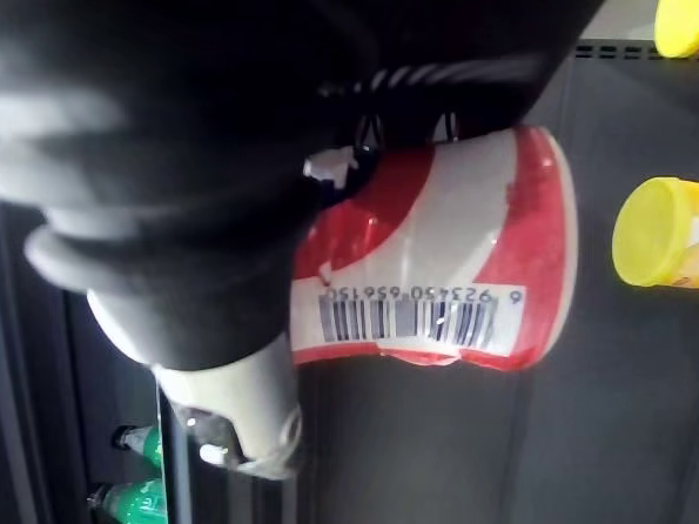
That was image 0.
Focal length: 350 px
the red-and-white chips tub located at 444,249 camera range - 83 millimetres
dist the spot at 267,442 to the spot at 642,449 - 506 millimetres
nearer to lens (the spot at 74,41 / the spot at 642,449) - the spot at 74,41
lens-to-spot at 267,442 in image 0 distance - 82 millimetres
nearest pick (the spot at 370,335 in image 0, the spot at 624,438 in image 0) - the spot at 370,335 in image 0
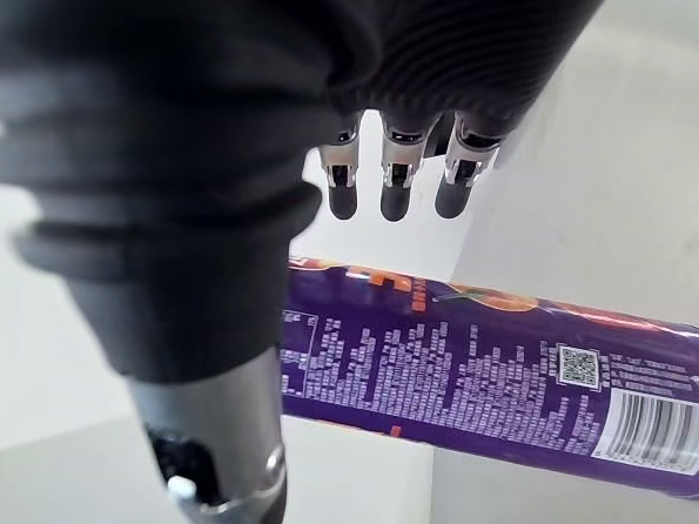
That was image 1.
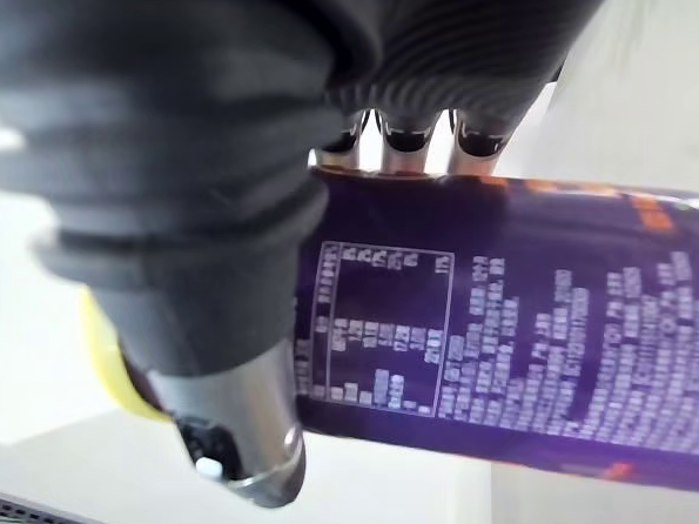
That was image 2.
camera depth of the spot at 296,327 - 83 millimetres
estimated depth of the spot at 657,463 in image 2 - 79 millimetres
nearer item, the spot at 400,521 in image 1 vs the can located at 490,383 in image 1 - the can located at 490,383 in image 1
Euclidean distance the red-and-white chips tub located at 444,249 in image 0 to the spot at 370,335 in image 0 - 27 millimetres
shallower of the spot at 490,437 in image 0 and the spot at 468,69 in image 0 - the spot at 468,69 in image 0
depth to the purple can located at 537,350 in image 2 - 77 millimetres
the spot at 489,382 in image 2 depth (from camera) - 79 millimetres
